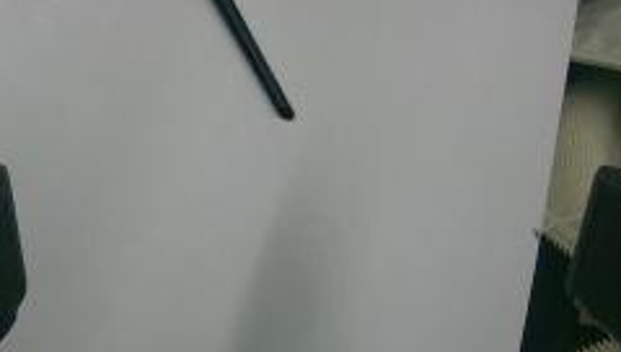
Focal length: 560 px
Operator: depth from camera for the point at (9,78)
Use cm. Format: JSON
Robot: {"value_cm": 19.5}
Operator: If I drew a straight line from the point at (534,247) to the point at (389,291), how long would it be (cm)? Format: JSON
Robot: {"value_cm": 6.2}
Operator: Depth comparison between the point at (565,27) and the point at (32,169): which is farther? Format: JSON
Robot: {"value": "point at (565,27)"}
Operator: Estimate the distance from the camera to the point at (552,47). Use cm. Format: JSON
Robot: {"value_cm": 26.2}
Operator: Estimate depth: the point at (389,291). Use cm. Format: JSON
Robot: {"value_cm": 19.8}
Operator: depth check: the point at (534,247) vs the point at (301,296), which is farther
Format: JSON
Robot: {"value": "point at (534,247)"}
